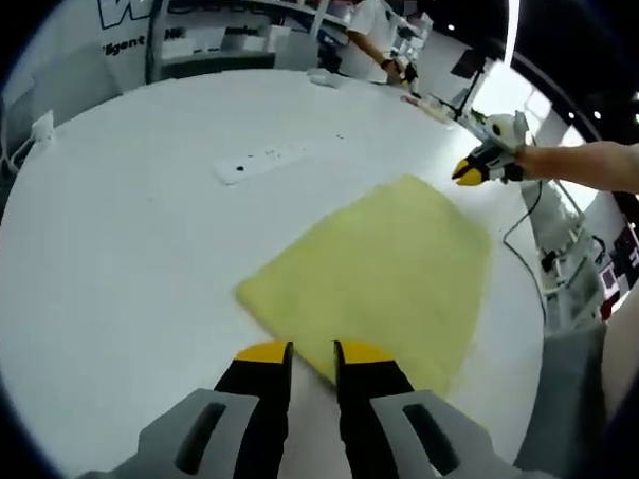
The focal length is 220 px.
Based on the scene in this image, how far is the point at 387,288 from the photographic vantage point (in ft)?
0.71

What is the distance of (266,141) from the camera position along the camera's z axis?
0.33 m

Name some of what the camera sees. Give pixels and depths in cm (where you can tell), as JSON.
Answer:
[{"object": "white power strip", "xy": [261, 163], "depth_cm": 29.4}, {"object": "yellow garment", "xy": [379, 277], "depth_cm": 22.2}, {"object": "white table", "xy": [114, 261]}]

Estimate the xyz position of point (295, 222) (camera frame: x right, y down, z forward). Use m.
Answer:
(-0.026, -0.018, 0.243)

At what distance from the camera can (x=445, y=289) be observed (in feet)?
0.78

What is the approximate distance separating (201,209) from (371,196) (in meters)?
0.22

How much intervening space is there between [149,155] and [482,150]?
0.57 meters

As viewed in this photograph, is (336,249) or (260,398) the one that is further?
(336,249)

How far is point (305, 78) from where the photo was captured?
732mm

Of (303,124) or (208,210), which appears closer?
(208,210)

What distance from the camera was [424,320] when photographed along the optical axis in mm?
204

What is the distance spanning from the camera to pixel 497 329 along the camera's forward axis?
22.9 centimetres

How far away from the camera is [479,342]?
20.9 centimetres

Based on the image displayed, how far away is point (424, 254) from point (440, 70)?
205.46 inches

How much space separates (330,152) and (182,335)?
33.8 cm

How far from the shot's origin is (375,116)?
1.975 ft

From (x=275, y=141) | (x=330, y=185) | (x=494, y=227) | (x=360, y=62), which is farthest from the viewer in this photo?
(x=360, y=62)

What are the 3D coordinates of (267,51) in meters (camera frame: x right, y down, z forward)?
(-0.467, -1.679, 1.442)
